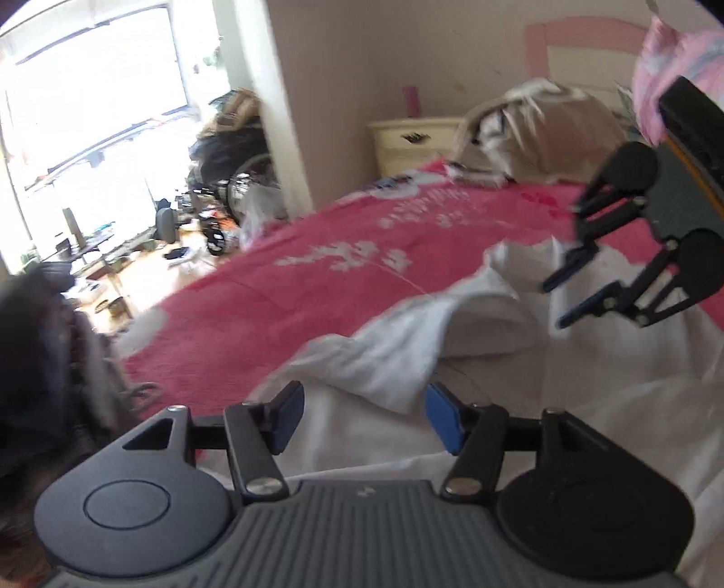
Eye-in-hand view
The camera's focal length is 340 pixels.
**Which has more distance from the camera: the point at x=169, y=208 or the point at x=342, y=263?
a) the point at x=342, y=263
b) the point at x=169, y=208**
b) the point at x=169, y=208

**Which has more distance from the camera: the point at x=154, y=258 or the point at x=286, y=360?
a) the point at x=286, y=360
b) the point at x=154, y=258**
b) the point at x=154, y=258

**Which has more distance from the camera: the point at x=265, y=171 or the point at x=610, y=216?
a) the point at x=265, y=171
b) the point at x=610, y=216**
a) the point at x=265, y=171

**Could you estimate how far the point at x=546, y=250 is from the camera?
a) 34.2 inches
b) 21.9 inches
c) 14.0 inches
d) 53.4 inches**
c) 14.0 inches

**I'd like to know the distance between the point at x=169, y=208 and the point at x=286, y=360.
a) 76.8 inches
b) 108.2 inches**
a) 76.8 inches

